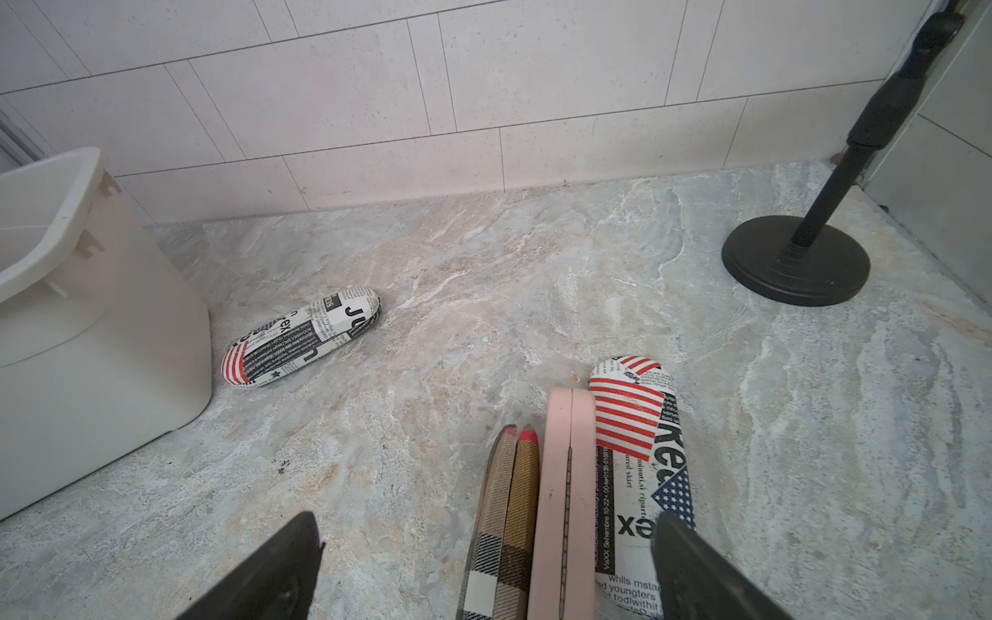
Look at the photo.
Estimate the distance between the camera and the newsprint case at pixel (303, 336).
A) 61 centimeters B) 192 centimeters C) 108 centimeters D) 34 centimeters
D)
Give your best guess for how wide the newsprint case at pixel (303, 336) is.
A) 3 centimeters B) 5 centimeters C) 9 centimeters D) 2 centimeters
B)
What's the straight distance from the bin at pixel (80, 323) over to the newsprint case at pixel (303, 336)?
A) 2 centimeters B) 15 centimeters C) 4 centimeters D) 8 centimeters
B)
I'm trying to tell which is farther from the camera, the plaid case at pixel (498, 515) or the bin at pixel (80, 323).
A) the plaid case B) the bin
B)
